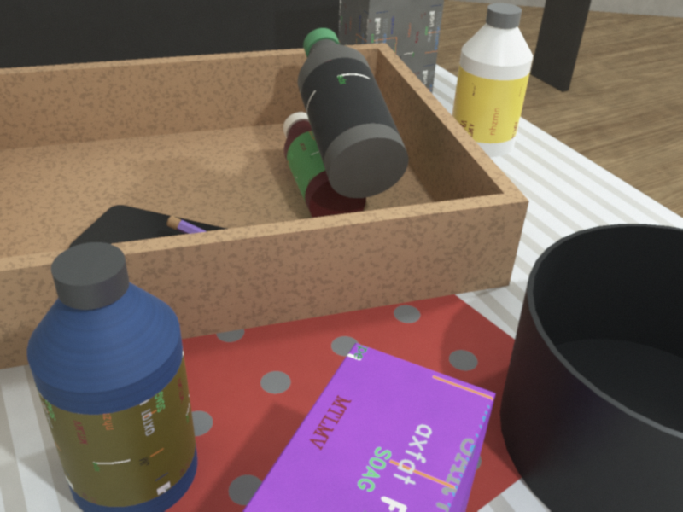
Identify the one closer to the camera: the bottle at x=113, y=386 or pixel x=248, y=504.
Pixel x=248, y=504

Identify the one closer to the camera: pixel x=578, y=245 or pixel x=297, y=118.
Pixel x=578, y=245

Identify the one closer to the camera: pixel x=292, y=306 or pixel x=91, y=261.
Pixel x=91, y=261

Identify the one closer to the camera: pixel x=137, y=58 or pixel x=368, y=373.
Pixel x=368, y=373

